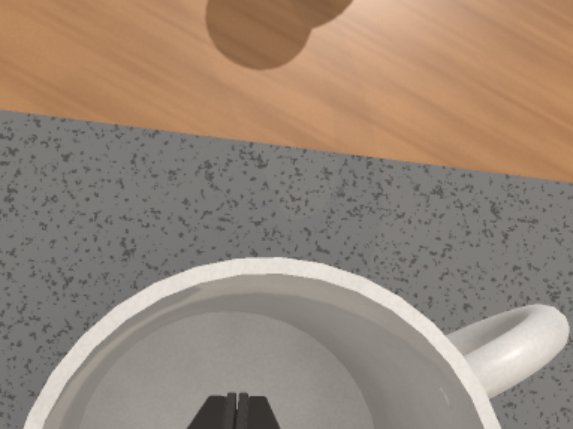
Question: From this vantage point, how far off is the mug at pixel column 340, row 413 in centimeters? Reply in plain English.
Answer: 23.6 cm or so.

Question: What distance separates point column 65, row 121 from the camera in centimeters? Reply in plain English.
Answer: Looks like 24.4 cm.

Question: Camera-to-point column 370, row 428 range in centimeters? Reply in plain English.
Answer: 23.6 cm from the camera.

